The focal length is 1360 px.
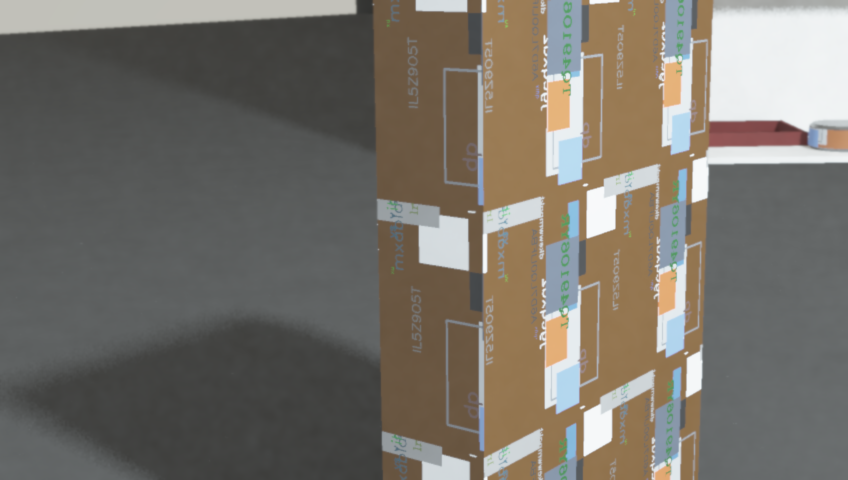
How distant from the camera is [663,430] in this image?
67.3 cm

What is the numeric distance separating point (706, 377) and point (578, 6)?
0.419m

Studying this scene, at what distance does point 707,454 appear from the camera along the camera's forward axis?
0.776 meters

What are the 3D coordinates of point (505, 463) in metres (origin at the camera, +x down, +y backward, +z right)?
(0.092, -0.560, 0.034)

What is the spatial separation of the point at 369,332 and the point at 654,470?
0.395 meters

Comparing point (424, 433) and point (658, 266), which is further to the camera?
point (658, 266)

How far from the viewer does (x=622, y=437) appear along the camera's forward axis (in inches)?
25.17

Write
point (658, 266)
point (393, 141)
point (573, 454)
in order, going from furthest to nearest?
point (658, 266)
point (573, 454)
point (393, 141)

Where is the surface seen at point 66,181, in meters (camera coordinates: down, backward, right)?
(-0.074, -1.723, -0.454)

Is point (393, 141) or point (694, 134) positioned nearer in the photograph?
point (393, 141)

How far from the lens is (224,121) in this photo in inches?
90.55

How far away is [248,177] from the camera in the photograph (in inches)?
68.31

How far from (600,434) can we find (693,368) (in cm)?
9.3

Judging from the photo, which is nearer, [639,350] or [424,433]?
[424,433]

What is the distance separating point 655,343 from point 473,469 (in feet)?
0.477

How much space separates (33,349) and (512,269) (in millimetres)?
560

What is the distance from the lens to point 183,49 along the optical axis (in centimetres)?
396.3

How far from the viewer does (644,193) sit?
628 mm

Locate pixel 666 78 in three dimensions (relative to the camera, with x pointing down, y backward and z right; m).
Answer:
(-0.075, -0.631, 0.113)

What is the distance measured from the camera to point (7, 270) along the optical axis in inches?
49.07

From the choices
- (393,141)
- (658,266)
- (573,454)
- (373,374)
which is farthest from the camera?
(373,374)

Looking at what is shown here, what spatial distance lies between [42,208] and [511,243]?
1.106 meters

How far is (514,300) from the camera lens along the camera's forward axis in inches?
21.66
